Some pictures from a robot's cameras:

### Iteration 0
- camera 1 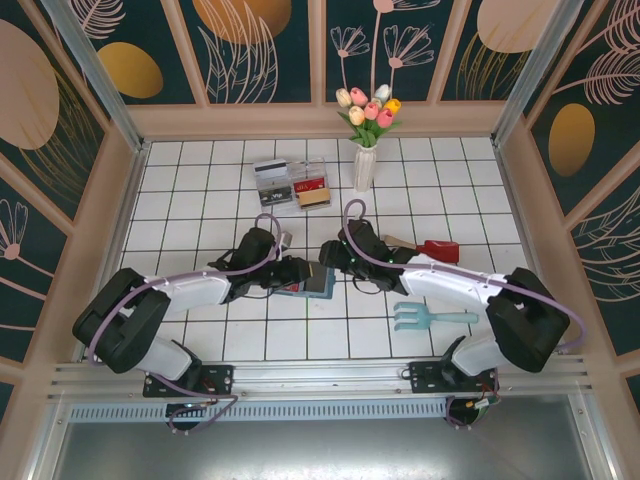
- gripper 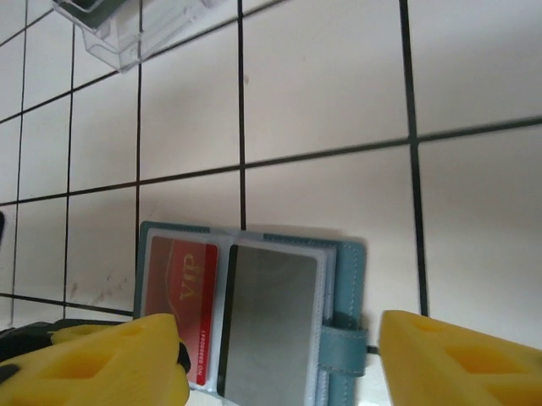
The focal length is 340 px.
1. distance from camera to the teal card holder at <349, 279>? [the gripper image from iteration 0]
16.4 centimeters
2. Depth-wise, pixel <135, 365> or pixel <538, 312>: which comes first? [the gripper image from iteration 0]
pixel <135, 365>

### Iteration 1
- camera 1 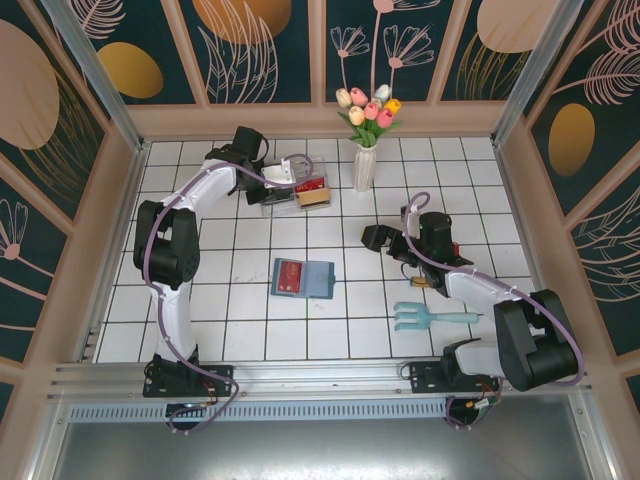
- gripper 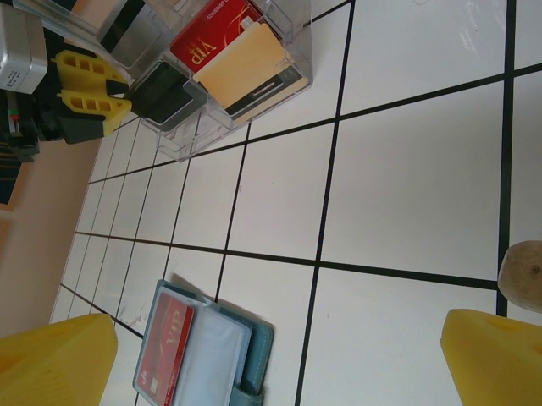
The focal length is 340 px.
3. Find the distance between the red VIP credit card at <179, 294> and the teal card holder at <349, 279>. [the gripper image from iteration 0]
10.8 centimeters
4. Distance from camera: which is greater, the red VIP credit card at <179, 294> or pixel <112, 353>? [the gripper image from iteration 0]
the red VIP credit card at <179, 294>
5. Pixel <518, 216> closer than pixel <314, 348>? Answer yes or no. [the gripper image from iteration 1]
yes
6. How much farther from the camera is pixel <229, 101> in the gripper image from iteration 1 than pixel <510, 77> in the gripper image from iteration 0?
15.6 centimeters
